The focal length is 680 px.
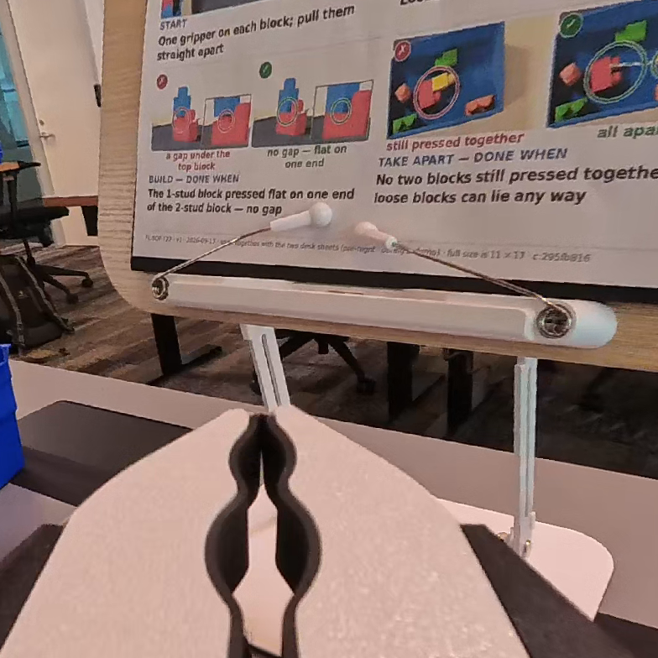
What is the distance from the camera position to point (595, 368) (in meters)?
2.449

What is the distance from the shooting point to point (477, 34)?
0.281 metres

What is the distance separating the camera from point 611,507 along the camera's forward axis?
0.422 metres

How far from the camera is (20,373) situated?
74.2cm

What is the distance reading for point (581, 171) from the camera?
25.5 centimetres

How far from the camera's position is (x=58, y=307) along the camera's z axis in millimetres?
3955

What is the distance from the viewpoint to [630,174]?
0.247 m

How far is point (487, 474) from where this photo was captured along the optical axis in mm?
466

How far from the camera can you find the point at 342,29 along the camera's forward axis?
313mm
